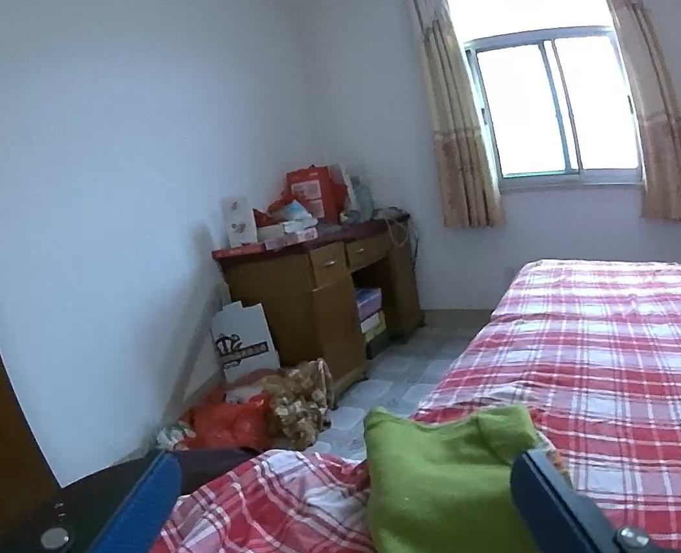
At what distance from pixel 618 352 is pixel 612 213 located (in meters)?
1.763

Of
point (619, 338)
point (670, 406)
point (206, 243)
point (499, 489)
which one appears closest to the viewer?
point (499, 489)

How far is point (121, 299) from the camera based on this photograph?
1492mm

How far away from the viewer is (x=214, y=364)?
72.50 inches

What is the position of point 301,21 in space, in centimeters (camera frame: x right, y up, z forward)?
(-29.1, 203.4, 265.6)

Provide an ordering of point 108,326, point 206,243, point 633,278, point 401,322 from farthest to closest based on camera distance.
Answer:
point 401,322 → point 206,243 → point 108,326 → point 633,278

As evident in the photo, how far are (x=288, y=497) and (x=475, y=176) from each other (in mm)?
2170

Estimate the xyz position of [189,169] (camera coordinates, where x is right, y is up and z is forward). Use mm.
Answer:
(-740, 553, 1839)

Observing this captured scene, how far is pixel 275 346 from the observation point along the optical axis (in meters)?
1.863

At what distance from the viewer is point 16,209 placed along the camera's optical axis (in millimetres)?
1122

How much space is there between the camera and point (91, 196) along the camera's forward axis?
1410mm

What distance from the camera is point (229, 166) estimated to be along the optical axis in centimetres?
205.8

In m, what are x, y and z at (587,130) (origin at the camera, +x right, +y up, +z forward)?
(1.430, 0.927, 1.909)

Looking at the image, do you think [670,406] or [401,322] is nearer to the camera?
[670,406]

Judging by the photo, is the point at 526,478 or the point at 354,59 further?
the point at 354,59

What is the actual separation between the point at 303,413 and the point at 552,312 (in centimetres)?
97.9

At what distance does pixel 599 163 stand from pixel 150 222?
2.402 metres

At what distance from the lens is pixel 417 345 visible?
2278mm

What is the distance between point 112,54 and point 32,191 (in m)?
0.792

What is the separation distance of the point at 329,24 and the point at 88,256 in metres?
2.330

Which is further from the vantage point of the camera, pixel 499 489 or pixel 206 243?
pixel 206 243

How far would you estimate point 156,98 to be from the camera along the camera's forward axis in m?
1.684

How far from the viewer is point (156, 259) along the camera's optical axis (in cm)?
165.5
